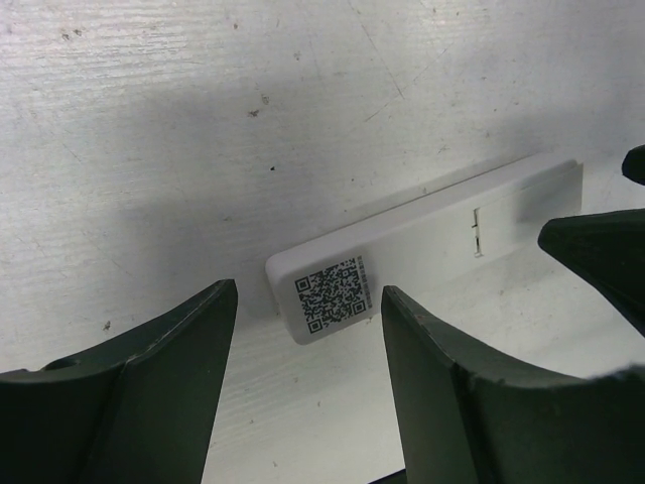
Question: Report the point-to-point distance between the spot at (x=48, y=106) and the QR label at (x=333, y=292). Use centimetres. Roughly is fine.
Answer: That's roughly 11 centimeters.

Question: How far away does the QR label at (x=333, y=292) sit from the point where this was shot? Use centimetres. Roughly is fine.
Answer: I'd estimate 16 centimeters.

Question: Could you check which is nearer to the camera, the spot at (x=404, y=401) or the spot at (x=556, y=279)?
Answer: I'd say the spot at (x=404, y=401).

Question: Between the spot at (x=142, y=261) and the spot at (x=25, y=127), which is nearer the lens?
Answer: the spot at (x=25, y=127)

